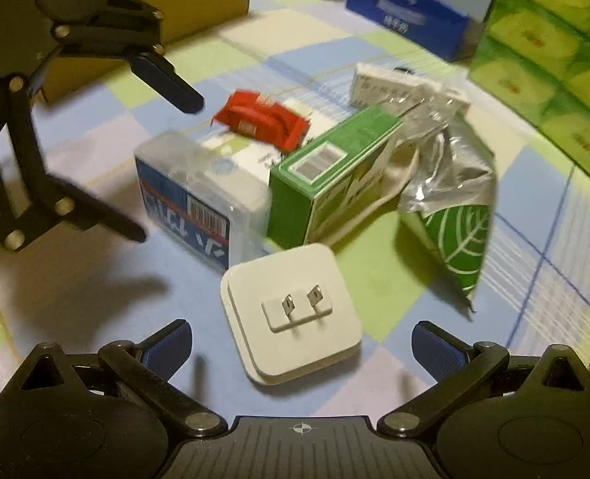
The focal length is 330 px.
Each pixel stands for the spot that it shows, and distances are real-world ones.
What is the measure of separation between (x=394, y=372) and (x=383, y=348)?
0.050 ft

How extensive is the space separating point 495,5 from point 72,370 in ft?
1.794

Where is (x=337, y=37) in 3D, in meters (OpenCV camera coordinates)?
(0.060, -0.291, 0.427)

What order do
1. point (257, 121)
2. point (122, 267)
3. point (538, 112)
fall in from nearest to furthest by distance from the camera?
point (122, 267)
point (257, 121)
point (538, 112)

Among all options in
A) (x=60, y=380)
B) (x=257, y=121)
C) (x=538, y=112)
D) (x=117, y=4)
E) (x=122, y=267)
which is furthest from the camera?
(x=538, y=112)

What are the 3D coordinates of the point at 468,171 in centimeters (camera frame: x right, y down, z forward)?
(13.4, -5.2, 23.4)

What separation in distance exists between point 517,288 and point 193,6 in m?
0.483

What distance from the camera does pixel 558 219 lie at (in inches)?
10.89

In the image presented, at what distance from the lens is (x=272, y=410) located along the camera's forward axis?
157mm

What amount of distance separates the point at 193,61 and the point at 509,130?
39.8cm

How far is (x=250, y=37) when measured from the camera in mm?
394

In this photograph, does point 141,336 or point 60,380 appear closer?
point 60,380

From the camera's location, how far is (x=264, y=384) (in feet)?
0.486

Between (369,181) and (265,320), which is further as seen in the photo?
(369,181)

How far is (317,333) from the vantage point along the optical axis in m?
0.148

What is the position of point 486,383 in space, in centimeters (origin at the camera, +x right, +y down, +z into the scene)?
(4.8, 3.6, 7.0)

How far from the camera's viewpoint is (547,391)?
5.5 cm

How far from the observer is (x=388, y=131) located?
215 millimetres

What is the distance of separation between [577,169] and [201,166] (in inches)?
18.74

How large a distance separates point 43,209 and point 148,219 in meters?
0.099

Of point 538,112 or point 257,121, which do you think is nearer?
point 257,121

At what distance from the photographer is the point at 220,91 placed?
0.310 metres

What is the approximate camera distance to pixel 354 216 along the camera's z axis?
234mm
